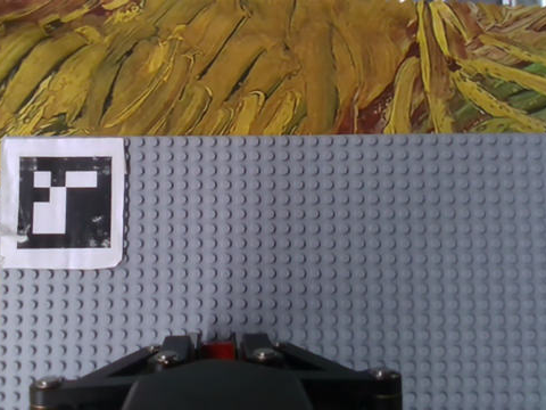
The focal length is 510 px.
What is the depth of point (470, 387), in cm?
26.8
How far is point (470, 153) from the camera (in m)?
0.28
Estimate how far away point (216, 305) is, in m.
0.27
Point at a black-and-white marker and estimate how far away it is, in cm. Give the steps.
Position in the image: (60, 177)
Edge pixels: (61, 138), (61, 268)
Span in pixels = 268 - 138 = 130 px
Actual span ≈ 7.0 cm
Distance = focal length · actual span / span in pixels = 510 · 7.0 / 130 = 27.5 cm
